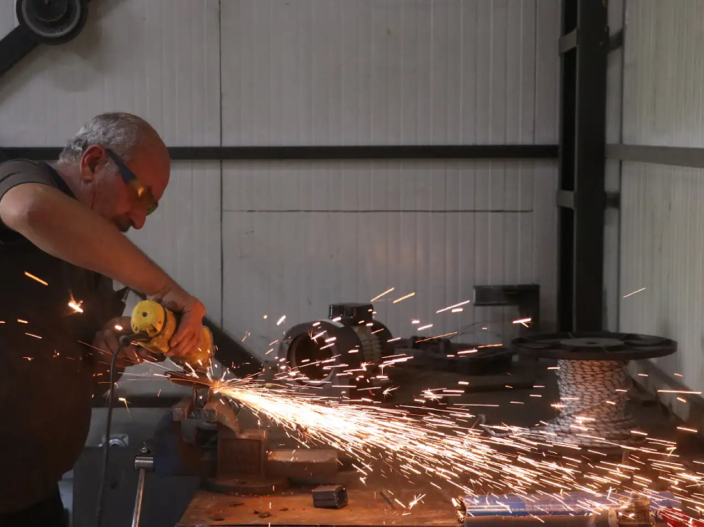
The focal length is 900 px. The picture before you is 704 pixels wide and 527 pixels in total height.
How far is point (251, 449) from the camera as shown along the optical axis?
8.06 ft

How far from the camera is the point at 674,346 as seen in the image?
295 centimetres

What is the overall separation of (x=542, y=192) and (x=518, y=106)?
1.59 feet

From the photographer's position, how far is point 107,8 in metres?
4.82

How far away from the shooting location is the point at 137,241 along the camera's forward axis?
4.95m

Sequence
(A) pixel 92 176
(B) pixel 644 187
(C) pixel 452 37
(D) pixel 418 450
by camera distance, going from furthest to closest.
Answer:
(C) pixel 452 37 → (B) pixel 644 187 → (D) pixel 418 450 → (A) pixel 92 176

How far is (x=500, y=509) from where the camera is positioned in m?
2.05

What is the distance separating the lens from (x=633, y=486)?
2388 mm

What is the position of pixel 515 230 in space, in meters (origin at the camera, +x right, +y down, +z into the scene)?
(0.89, -0.18, 4.95)

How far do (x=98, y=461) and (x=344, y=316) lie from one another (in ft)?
4.66

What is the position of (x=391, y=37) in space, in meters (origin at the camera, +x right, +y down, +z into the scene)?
(0.21, -1.22, 4.85)

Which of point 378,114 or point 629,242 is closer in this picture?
point 629,242

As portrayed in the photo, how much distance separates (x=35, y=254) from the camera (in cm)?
212

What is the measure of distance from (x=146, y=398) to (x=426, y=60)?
2.42 meters

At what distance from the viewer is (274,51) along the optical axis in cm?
486

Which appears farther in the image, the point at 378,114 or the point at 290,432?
the point at 378,114

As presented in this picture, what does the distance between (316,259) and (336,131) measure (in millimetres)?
715

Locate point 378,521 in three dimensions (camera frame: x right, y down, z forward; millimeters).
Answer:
(63, 628, 2186)

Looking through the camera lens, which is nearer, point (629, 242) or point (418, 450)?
point (418, 450)

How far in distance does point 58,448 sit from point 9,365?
304 mm

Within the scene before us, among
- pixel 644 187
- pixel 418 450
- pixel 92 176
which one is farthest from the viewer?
pixel 644 187

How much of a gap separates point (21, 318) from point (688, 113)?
229 cm

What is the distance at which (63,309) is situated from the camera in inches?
87.2
